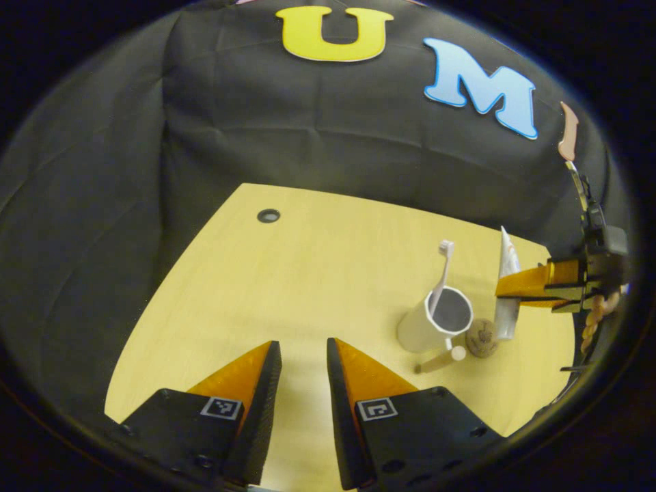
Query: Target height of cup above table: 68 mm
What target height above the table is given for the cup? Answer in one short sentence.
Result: The target height given for the cup is 68 mm.
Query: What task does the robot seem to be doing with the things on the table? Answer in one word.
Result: Tidying
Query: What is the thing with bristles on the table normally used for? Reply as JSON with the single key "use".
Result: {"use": "brushing teeth"}
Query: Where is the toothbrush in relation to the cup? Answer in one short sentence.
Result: The toothbrush is in the white cup.
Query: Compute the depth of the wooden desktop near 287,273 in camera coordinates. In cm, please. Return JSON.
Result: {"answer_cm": 38.4}
